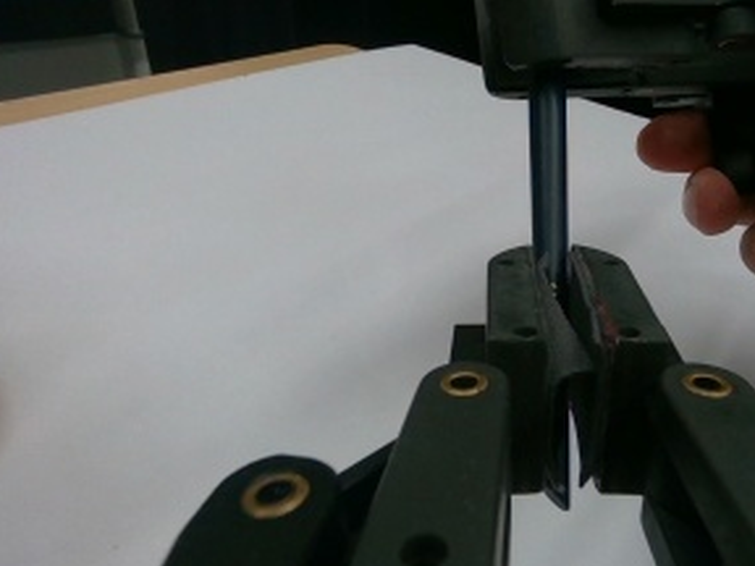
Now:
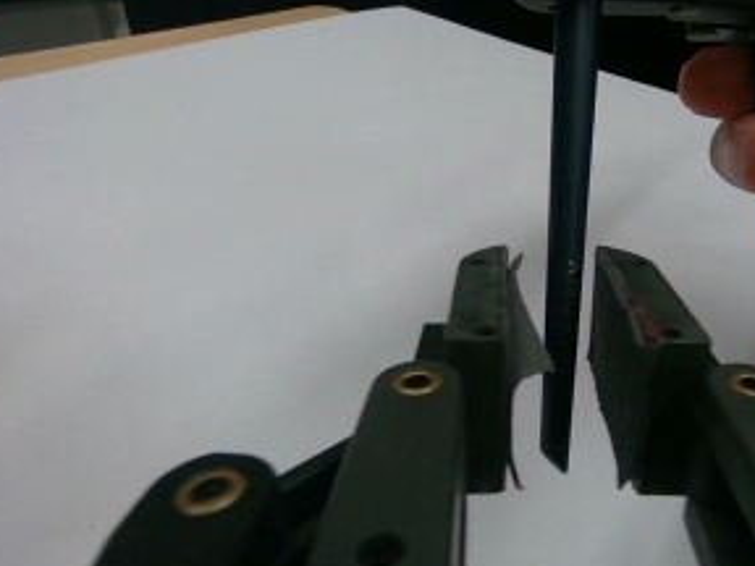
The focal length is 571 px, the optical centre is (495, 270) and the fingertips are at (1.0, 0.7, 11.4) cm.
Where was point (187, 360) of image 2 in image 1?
[206, 383]
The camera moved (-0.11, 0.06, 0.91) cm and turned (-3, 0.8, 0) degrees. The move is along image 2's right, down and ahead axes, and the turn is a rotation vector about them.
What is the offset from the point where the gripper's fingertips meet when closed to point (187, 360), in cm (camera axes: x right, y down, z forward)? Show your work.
Match in image 1: (206, 383)
Lens distortion: small
With the camera's turn undone = (206, 383) rotated by (3, -0.8, 0) degrees = (199, 353)
Disparity in x = 199 - 187 = 12 px
Pixels from centre = 199 - 495 = -296 px
Depth = (focal length × move right - pixels from centre × move ahead) / disparity = (571 × (-0.11) - (-296) × 0.91) / 12 = (-62.81 - (-269.36)) / 12 = 206.55 / 12 = 17.2 cm
Right of the camera = (x - centre x) × depth / focal length = (187 - 495) × 17.2 / 571 = -9.3 cm
Down from the camera = (y - centre y) × depth / focal length = (360 - 270) × 17.2 / 571 = 2.7 cm
Offset = (right, down, depth) - fingertips = (-9.3, 2.7, 17.2) - (1.0, 0.7, 11.4) = (-10.3, 2.0, 5.8) cm
Between the fingers? no
